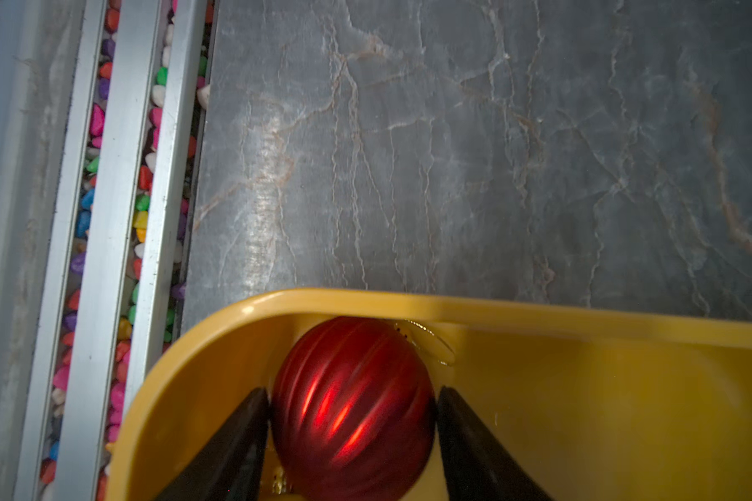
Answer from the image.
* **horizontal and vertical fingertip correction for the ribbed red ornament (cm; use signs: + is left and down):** 0.0, -1.7
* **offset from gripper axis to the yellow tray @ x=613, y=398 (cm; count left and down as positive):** -11.8, 2.7
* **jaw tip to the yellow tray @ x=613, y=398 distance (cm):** 12.3
